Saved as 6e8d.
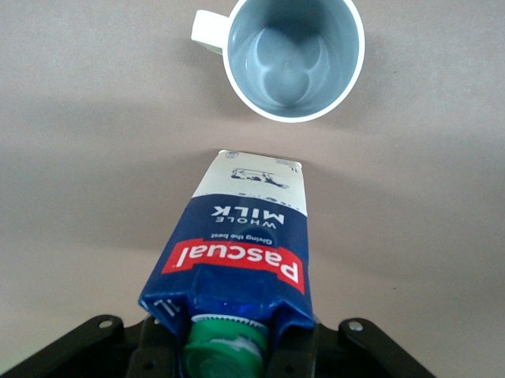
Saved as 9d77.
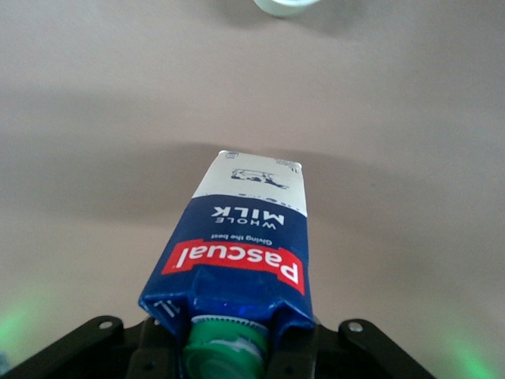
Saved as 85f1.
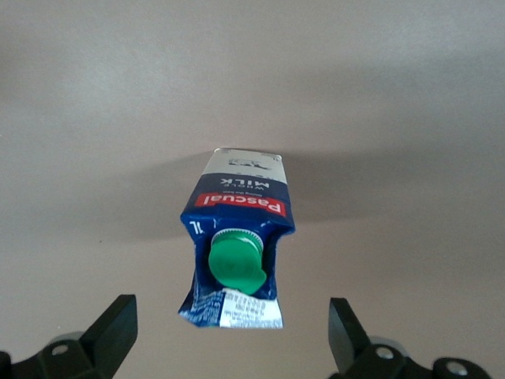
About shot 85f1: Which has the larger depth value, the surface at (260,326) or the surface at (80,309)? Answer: surface at (80,309)
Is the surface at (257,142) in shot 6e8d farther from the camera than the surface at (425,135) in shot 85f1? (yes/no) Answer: No
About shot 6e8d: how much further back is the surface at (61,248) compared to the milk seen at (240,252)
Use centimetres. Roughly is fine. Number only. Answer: 22
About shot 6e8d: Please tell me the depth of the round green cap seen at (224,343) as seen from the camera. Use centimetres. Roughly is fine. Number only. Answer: 10
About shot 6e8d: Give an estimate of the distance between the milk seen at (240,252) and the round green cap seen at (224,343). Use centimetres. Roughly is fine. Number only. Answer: 3
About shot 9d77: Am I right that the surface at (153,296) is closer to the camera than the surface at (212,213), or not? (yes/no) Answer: Yes
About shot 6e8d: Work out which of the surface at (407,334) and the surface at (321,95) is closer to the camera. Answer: surface at (321,95)
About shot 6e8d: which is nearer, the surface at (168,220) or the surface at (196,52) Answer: surface at (196,52)
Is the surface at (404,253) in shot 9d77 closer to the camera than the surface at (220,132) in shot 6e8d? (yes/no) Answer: No
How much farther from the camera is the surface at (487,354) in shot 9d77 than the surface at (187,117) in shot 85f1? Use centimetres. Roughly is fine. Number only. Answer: 15
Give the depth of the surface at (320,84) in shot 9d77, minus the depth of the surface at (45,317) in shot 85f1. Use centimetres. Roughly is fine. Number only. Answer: -9
